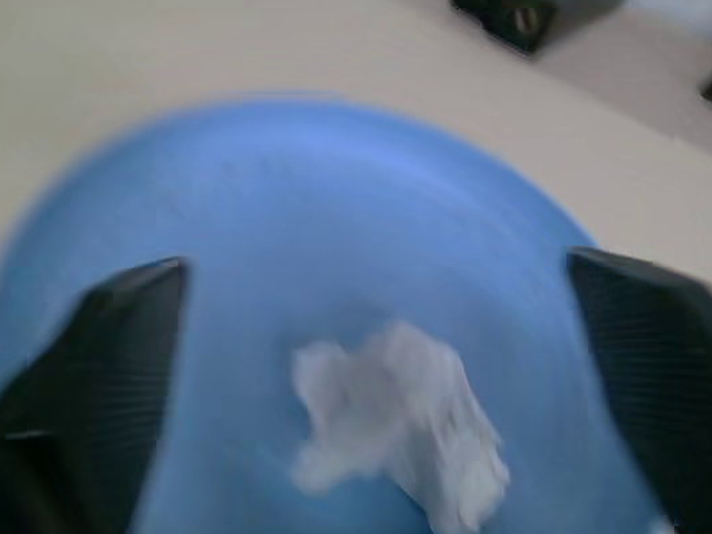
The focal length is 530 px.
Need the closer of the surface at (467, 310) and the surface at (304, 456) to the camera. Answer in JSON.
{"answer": "surface at (304, 456)"}

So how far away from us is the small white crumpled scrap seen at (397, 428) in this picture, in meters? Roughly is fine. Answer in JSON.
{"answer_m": 0.16}

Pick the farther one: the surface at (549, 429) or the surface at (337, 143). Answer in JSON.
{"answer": "surface at (337, 143)"}

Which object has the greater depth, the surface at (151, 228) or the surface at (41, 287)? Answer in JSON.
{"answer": "surface at (151, 228)"}

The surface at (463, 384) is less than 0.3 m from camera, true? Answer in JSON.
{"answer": true}

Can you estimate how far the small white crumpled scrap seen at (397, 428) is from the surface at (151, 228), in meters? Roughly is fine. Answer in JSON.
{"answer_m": 0.10}

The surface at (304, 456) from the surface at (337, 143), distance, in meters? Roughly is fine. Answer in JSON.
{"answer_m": 0.13}

